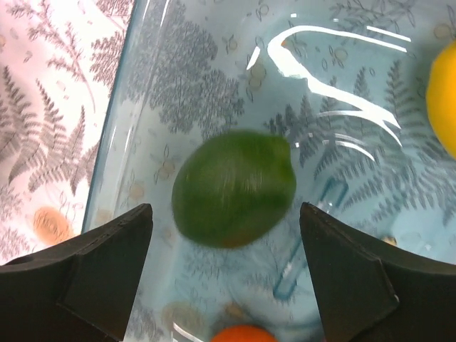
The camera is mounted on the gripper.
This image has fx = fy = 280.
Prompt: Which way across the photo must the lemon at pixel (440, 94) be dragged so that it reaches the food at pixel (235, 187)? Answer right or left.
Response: left

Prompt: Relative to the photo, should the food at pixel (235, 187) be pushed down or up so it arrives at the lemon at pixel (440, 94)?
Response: up

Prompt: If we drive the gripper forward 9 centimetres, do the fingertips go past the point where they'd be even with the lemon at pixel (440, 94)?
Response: yep

